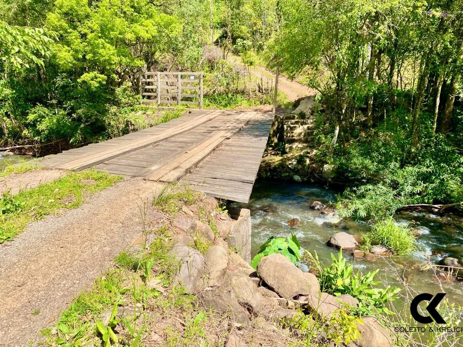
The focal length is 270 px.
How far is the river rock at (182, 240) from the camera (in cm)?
337.5
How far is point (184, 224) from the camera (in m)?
3.73
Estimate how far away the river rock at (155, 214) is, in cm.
378.1
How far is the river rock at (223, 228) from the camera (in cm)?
414.8
